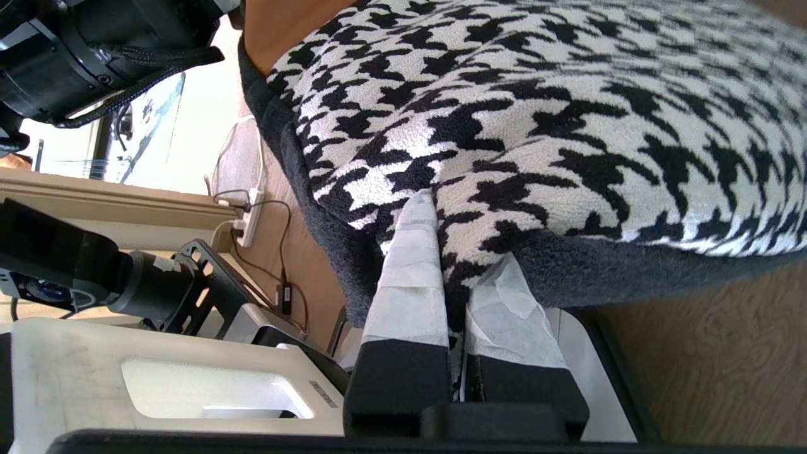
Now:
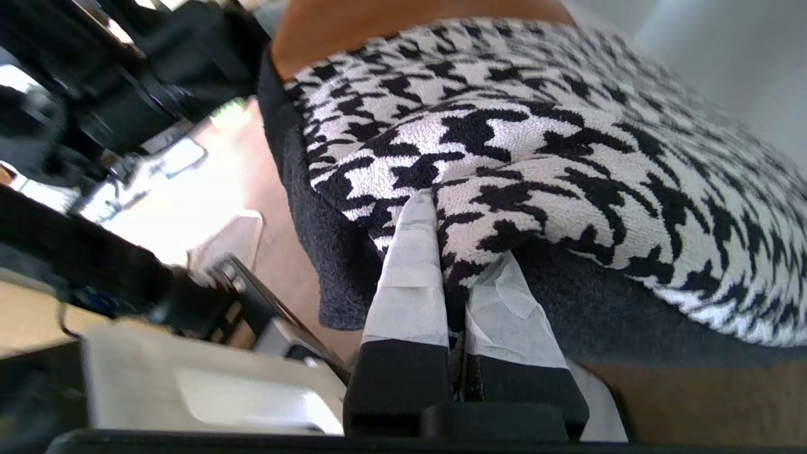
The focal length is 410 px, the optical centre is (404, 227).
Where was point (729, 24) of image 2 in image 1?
out of view
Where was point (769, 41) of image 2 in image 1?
out of view
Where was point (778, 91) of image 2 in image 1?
out of view
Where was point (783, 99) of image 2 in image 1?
out of view
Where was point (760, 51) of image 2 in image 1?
out of view
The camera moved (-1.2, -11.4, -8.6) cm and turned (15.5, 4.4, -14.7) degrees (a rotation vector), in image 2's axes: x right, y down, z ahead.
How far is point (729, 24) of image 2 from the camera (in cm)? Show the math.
Same point in image 1: out of view, so can't triangulate
Depth ≈ 86.9 cm
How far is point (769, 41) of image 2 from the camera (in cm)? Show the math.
Same point in image 1: out of view, so can't triangulate
Depth ≈ 80.7 cm
